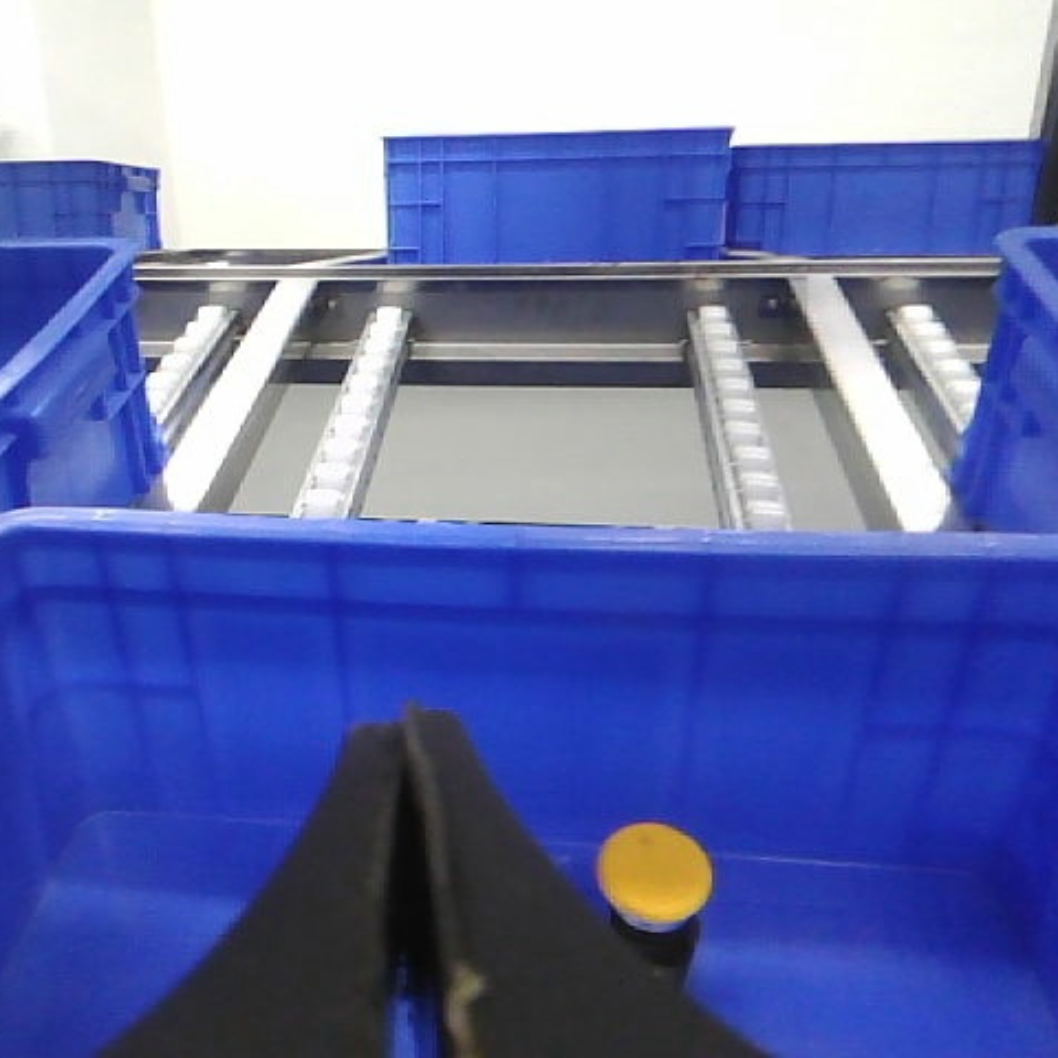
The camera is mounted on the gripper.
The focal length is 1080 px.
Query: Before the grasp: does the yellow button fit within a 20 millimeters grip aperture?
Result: no
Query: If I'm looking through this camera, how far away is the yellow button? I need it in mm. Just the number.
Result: 374
